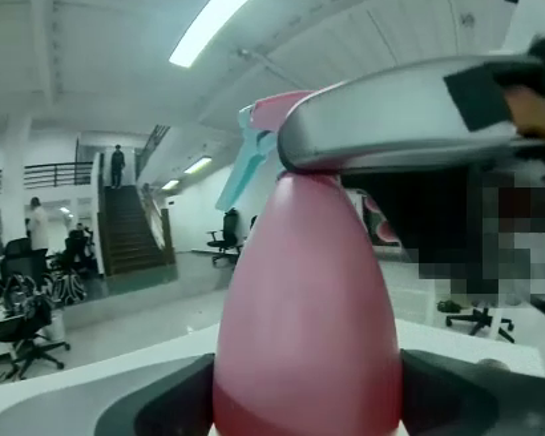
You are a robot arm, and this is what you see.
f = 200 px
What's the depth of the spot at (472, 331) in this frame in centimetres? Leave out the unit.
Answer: 85.3
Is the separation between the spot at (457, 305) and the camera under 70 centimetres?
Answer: no
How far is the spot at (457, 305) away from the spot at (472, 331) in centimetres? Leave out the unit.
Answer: 35.6
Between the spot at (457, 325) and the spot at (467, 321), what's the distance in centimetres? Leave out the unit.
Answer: 8.7
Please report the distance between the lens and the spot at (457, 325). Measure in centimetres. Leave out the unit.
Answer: 102.4
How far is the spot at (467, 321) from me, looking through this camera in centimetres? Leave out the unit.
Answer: 99.7
